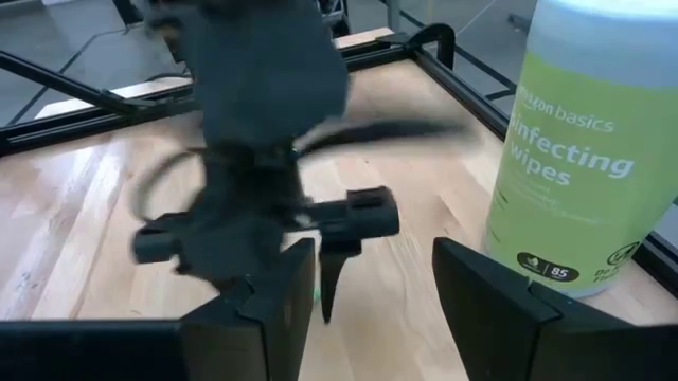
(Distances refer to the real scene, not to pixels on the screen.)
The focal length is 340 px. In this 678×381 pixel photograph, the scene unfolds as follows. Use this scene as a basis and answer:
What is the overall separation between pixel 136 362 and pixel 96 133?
67.5 cm

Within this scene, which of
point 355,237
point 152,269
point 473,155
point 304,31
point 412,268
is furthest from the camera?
point 473,155

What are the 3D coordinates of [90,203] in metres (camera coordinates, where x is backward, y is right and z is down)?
(-0.439, -0.324, 0.015)

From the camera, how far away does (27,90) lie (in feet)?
9.995

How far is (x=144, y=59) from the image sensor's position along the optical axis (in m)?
3.057

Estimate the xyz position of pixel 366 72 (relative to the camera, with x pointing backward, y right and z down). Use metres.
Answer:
(-0.607, 0.045, -0.213)

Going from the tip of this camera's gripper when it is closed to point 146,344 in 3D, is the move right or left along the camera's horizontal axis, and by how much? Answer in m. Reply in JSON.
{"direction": "left", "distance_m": 0.030}

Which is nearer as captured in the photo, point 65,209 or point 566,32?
point 566,32

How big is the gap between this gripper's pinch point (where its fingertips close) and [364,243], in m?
0.227

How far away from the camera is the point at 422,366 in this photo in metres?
0.246

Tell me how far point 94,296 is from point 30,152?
15.51 inches

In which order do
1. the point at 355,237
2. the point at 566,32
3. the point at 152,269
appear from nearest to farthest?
the point at 566,32, the point at 355,237, the point at 152,269

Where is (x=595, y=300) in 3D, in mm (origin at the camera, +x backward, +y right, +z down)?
(-263, 198, 84)

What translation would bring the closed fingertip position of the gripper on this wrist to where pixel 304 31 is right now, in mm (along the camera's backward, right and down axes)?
(-25, -25, -82)

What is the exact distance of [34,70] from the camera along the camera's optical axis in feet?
1.623

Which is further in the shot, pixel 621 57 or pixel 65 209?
pixel 65 209

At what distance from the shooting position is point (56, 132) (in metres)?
0.559

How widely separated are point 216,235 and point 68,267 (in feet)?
1.015

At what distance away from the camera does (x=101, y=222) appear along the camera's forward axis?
40.8cm

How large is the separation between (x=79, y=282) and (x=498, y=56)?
8.907 ft

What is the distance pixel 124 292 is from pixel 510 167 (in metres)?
0.359

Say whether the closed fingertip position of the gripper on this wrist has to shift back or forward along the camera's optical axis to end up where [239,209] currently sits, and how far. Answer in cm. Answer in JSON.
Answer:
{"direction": "forward", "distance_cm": 5.8}

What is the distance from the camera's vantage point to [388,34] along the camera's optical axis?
2.325ft

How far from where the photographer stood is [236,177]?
0.174m

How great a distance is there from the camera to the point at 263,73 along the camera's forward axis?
135mm

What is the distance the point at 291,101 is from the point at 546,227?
0.190 meters

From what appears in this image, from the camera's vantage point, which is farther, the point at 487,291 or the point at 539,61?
the point at 539,61
